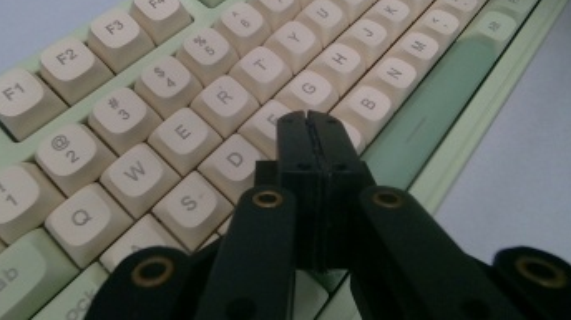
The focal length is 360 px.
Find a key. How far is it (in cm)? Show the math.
Pixel: (24, 105)
Opposite edges: (2, 77), (42, 125)
Size in the image = sqrt((42 - 2)**2 + (125 - 77)**2) = 62 px
True size ~ 1.9 cm
Depth = focal length * true size / size in the image = 360 * 1.9 / 62 = 11.0 cm
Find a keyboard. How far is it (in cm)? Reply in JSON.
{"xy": [370, 22], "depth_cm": 14.9}
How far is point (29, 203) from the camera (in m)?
0.10
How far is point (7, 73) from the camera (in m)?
0.11
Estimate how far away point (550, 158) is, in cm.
15.4
